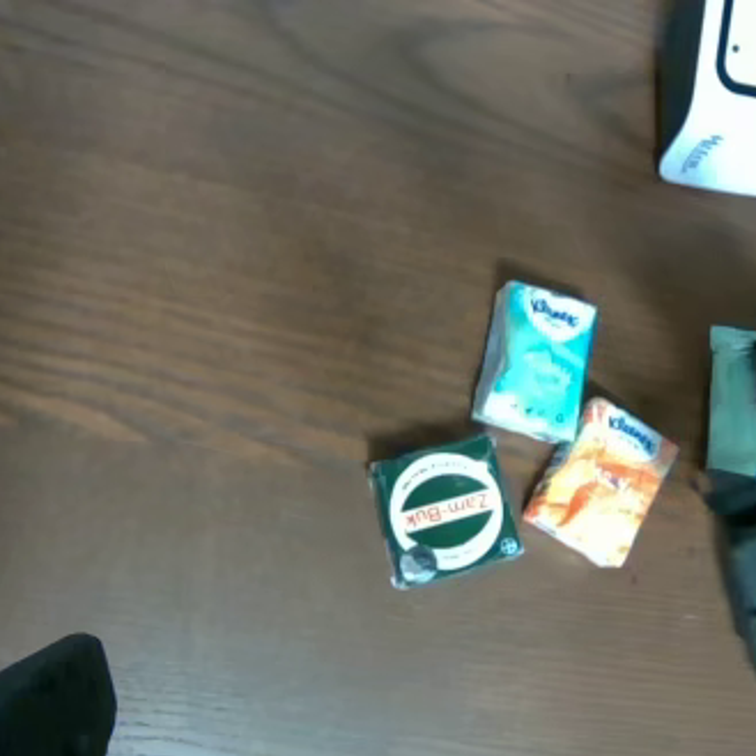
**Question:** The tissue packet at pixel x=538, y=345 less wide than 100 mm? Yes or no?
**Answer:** yes

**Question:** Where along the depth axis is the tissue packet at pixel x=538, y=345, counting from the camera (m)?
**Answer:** approx. 0.379 m

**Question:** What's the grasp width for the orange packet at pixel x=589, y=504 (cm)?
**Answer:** approx. 5.3 cm

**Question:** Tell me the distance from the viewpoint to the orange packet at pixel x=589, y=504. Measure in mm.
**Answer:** approx. 373 mm

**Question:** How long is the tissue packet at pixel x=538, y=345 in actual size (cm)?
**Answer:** approx. 7.6 cm

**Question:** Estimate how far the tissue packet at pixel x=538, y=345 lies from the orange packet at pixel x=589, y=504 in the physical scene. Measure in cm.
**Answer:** approx. 8.4 cm

